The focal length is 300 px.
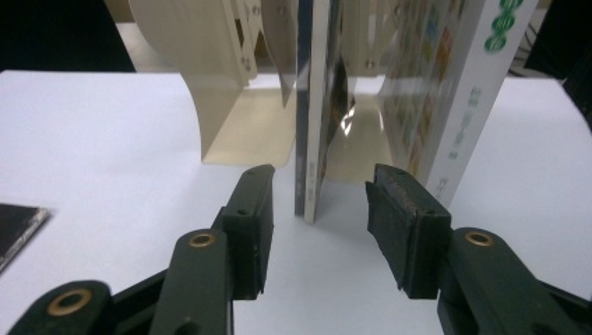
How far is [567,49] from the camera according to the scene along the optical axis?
110.8 centimetres

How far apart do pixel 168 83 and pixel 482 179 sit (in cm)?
39.6

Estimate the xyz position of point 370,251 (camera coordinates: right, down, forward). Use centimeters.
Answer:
(5.3, 6.0, 21.6)

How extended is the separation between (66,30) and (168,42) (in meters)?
1.411

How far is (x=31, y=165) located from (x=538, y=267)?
46.5 cm

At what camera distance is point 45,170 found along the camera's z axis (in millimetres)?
315

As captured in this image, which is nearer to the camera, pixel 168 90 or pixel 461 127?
pixel 461 127

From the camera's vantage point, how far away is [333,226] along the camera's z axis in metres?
0.234

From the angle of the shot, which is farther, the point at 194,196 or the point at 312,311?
the point at 194,196

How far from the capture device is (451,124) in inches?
5.47

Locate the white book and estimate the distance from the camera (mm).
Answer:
[454, 105], 132 mm

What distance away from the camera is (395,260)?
81 mm

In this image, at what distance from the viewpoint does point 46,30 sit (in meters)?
1.237

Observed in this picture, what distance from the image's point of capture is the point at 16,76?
487 millimetres

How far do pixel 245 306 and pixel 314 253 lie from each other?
59 mm

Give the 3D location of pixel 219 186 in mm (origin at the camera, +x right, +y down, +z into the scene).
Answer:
(-69, 16, 275)

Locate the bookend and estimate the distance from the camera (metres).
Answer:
(229, 105), 0.350 metres

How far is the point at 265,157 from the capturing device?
0.294 m

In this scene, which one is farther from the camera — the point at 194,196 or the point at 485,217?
the point at 194,196
